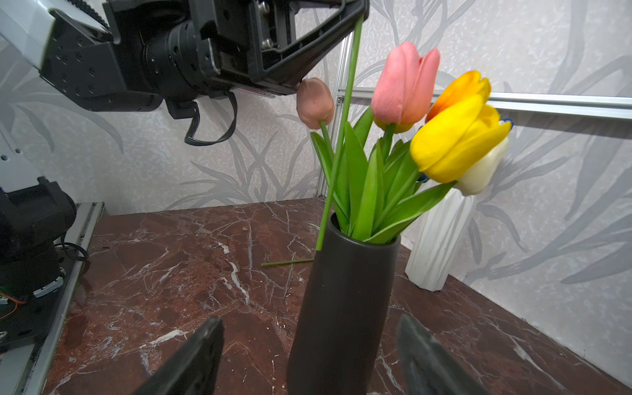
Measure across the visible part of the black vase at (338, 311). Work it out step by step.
True span ≈ 7.9 cm
Opposite edges: (302, 302), (384, 322)
Apparent span = √((384 − 302)² + (322 − 302)²) = 84 px
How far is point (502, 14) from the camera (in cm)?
48.3
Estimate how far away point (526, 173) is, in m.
0.469
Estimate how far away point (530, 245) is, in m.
0.469
